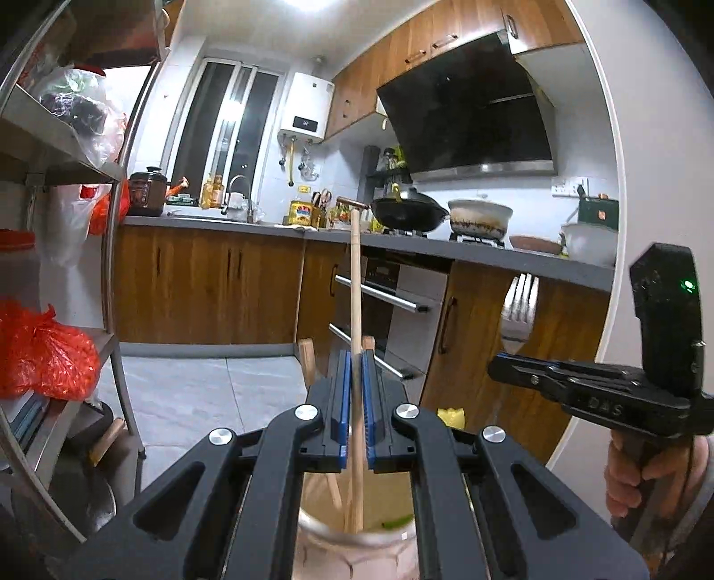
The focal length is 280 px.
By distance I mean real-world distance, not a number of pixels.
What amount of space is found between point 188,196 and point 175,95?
0.791 meters

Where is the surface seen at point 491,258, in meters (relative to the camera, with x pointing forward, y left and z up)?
(0.540, -0.296, 0.075)

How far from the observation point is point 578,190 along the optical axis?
73.5cm

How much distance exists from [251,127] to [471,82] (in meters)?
1.688

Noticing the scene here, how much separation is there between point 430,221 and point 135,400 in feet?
5.059

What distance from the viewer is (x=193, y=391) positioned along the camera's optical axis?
1074 millimetres

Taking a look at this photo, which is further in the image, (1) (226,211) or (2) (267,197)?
(2) (267,197)

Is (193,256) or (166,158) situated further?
(166,158)

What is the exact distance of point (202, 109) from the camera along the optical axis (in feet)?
5.032

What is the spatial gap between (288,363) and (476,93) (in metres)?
1.723

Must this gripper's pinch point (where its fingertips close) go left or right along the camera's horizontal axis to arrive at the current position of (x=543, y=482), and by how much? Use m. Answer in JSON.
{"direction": "right", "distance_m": 0.047}

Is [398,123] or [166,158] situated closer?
[398,123]

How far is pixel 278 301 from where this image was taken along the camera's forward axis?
5.098ft

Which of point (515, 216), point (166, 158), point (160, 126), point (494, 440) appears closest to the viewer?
point (494, 440)

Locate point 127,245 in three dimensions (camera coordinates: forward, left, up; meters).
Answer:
(1.042, 1.173, 0.247)

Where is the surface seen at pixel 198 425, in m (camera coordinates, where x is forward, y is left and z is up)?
(0.867, 0.618, -0.524)

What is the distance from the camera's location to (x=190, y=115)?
4.935ft

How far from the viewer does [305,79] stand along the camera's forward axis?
160.1 centimetres

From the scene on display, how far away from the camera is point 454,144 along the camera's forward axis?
112.8 centimetres

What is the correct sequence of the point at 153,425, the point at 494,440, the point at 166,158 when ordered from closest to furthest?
the point at 494,440
the point at 153,425
the point at 166,158

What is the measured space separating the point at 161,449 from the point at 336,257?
107.7 cm

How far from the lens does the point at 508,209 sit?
79.8cm

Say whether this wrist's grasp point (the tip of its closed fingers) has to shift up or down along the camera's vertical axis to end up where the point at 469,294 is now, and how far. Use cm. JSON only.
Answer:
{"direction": "up", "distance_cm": 3.1}

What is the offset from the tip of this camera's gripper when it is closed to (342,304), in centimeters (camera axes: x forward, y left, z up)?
(102.5, 5.2, -1.5)

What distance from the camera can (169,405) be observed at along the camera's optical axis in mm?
919

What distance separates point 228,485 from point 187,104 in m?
2.398

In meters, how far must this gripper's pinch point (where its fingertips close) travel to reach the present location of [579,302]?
0.487
